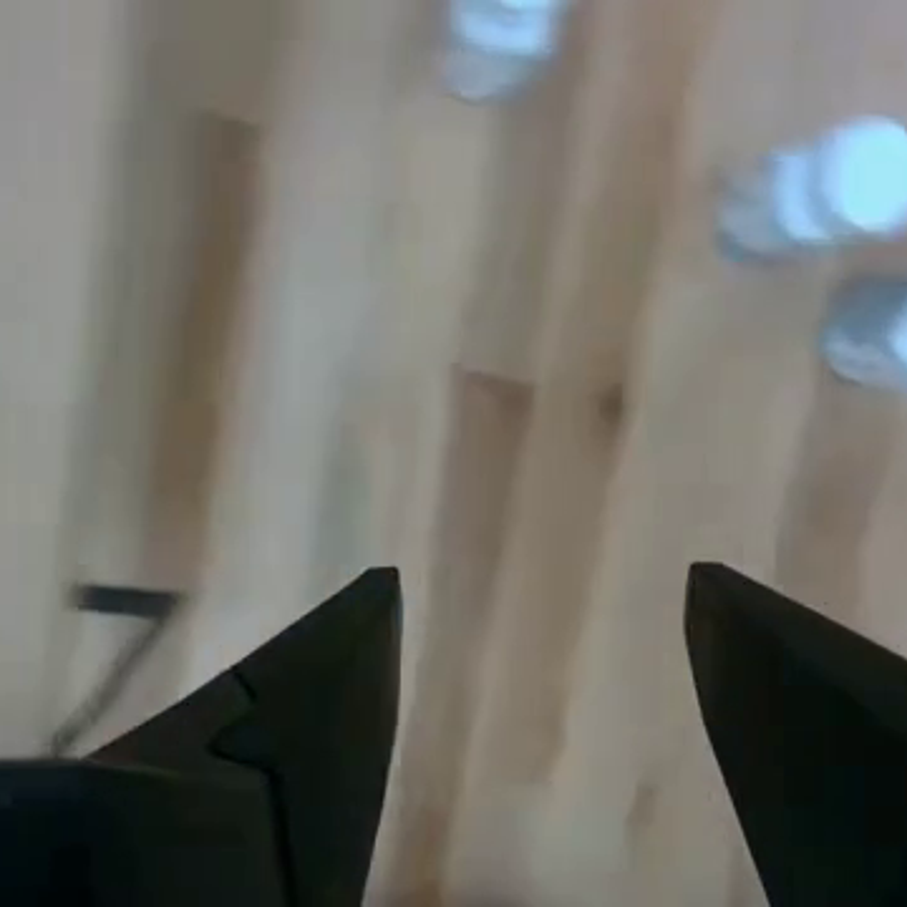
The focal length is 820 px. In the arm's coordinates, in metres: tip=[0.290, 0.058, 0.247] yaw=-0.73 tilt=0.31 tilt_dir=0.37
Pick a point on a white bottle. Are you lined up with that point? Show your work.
White bottle: at (840, 190)
Going straight down, the gripper lands at: (410, 462)
Offset right in the image: about 0.148 m
Offset up in the image: about 0.103 m
Image right, in the arm's axes = (cos(yaw), sin(yaw)) = (cos(-0.73), sin(-0.73)) = (0.745, -0.667)
Image up, in the arm's axes = (-sin(yaw), cos(yaw)) = (0.667, 0.745)
Move = offset right * image right + offset up * image up = 0.148 * (0.745, -0.667) + 0.103 * (0.667, 0.745) = (0.179, -0.022) m
Target = tip + move = (0.290, 0.058) + (0.179, -0.022) = (0.469, 0.036) m
Length of the move = sqrt(0.179^2 + (-0.022)^2) = 0.180 m
Lined up (within 0.02 m)? 0.180 >= 0.02, so no
